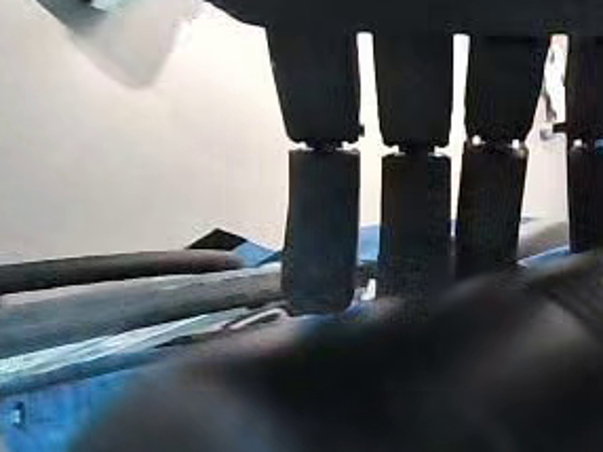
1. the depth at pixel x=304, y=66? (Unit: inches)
The depth is 4.6 in.
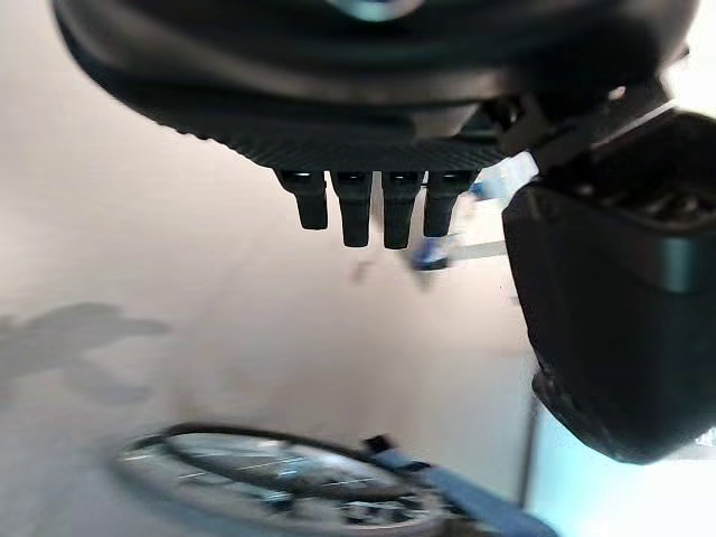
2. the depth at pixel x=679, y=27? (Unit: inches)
The depth is 1.7 in.
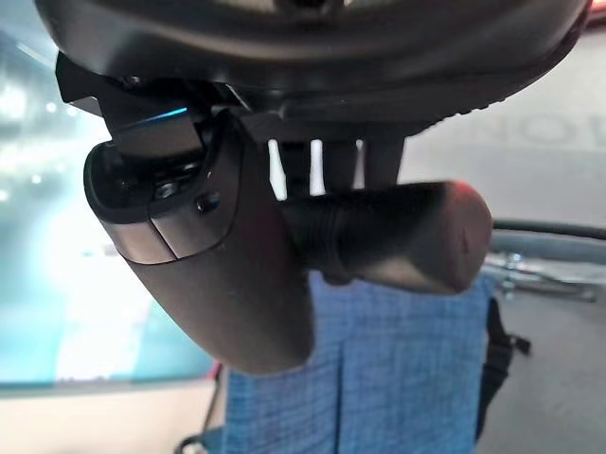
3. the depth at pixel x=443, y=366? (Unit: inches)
The depth is 11.0 in.
